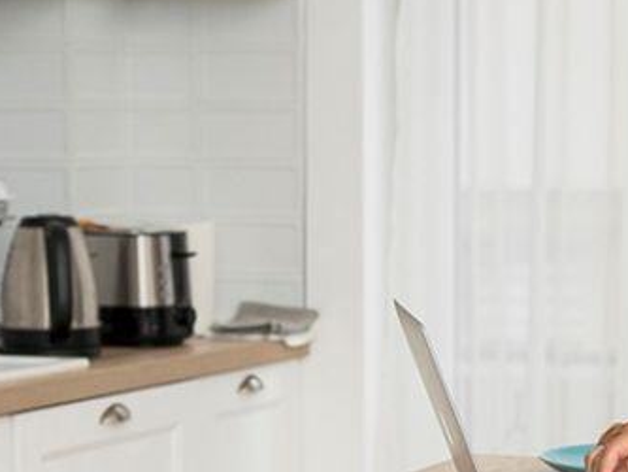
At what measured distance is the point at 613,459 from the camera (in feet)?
7.41

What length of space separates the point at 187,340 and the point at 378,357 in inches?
18.4

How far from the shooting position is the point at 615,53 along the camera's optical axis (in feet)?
14.0

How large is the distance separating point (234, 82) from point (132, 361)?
78 centimetres

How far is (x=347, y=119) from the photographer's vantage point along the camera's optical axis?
14.4 ft

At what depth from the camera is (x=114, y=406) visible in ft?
12.7

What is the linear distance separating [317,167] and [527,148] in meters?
0.42

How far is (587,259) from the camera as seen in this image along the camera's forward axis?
172 inches

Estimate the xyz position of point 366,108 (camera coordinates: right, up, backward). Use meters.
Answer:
(0.11, 0.25, -4.40)

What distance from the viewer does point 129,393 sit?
3.92m

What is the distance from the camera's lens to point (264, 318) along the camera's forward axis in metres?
4.40

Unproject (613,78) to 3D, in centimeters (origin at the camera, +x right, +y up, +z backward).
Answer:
(59, 31, -429)

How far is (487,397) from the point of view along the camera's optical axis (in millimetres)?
4471

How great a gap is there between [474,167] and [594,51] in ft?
1.12

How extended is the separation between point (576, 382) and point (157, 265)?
2.91 feet

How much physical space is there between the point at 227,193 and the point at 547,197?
0.66 metres

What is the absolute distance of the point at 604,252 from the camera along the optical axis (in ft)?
14.2

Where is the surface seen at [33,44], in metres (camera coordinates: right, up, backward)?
(-0.57, 0.39, -4.55)
